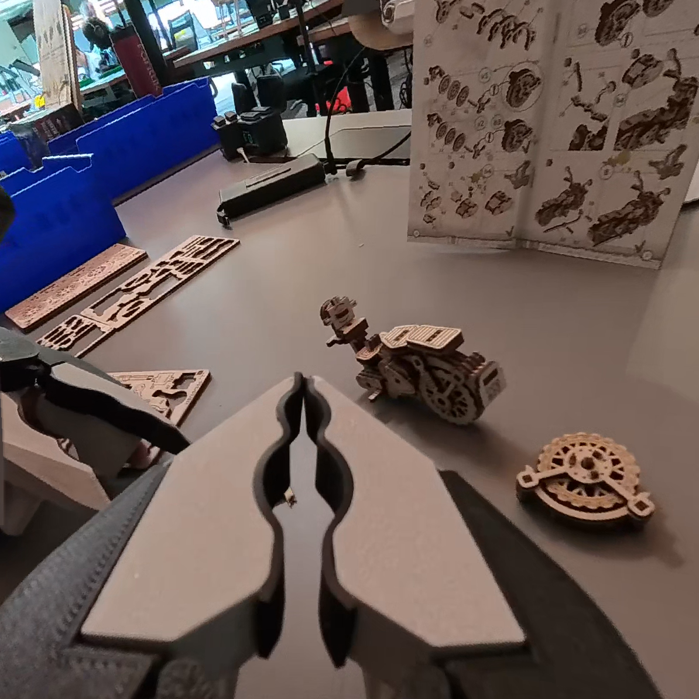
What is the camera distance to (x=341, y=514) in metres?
0.09

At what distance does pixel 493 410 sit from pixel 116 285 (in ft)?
1.47

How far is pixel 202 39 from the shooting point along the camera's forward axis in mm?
4876

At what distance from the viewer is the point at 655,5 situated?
0.909 feet

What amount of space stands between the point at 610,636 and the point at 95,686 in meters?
0.07

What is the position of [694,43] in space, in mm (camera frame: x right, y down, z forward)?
(161, -141, 270)

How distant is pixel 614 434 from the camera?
0.704 feet

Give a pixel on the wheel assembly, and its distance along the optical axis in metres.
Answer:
(586, 479), 0.179 metres

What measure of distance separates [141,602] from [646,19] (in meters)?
0.34

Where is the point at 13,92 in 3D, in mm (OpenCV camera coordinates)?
(-3443, -2533, 4927)

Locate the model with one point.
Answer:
(420, 375)

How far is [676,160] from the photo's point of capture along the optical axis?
0.935ft

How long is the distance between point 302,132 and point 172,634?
2.825 ft

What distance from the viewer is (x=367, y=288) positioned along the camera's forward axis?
372mm

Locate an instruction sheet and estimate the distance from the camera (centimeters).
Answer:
(583, 83), 30.6 centimeters

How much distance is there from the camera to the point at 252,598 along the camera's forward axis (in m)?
0.06

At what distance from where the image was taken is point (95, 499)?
18.6cm
